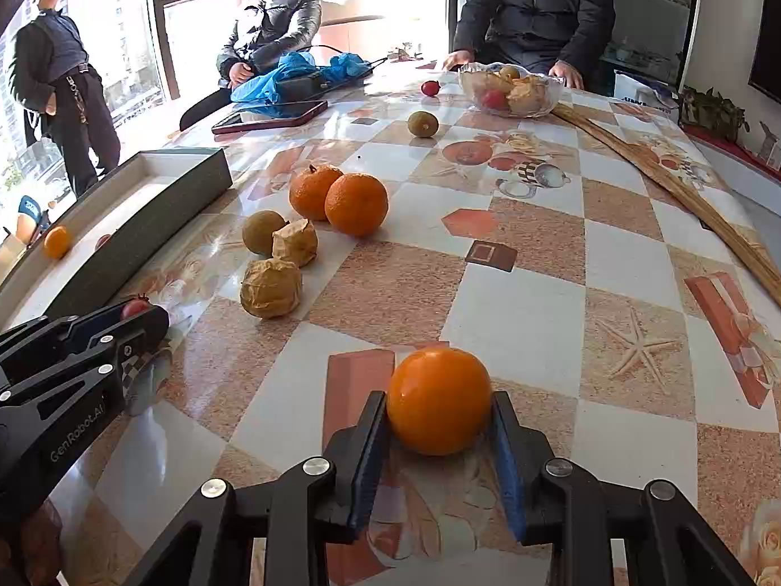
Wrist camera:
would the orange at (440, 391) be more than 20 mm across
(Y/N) Y.
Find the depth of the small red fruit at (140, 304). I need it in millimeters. 136 mm or so.
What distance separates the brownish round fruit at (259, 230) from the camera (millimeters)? Depth: 172 mm.
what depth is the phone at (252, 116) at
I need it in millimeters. The phone at (252, 116) sits about 362 mm away.
